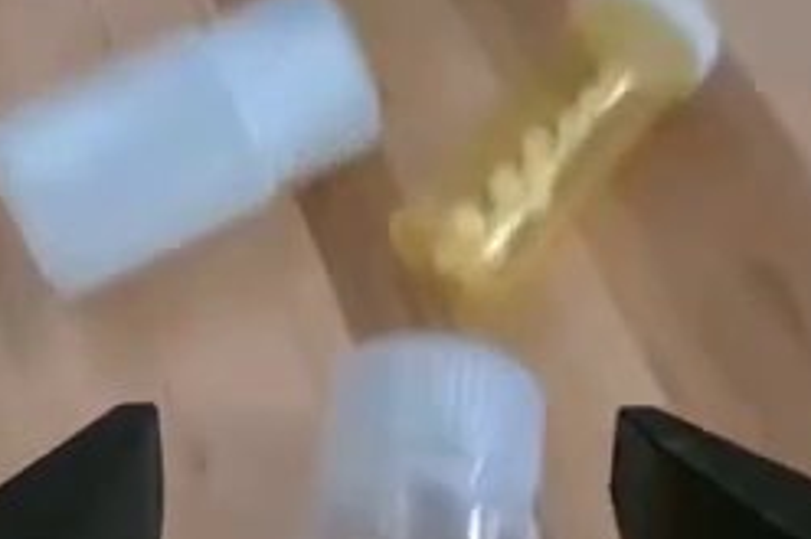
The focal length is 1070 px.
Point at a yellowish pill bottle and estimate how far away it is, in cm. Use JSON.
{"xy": [551, 145], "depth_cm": 18.5}
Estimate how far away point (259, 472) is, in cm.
17.0
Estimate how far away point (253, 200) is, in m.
0.18
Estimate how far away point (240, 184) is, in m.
0.18
